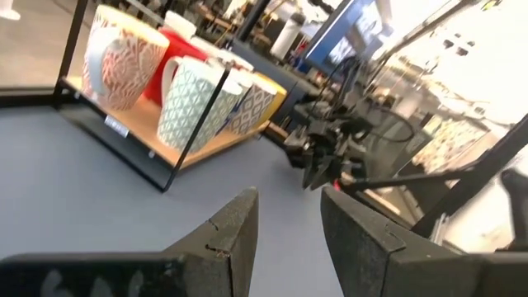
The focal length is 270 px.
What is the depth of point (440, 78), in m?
4.203
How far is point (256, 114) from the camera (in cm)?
51.1
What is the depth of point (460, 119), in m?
4.207
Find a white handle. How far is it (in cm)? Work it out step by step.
Location: (105, 37)
Edge pixels: (92, 88), (109, 27)
Span in pixels = sqrt((109 - 92)^2 + (88 - 27)^2) = 63 px
True span ≈ 7.6 cm
Distance = focal length * true span / span in pixels = 270 * 7.6 / 63 = 32.6 cm
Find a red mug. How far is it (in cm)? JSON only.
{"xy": [180, 49], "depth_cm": 37.9}
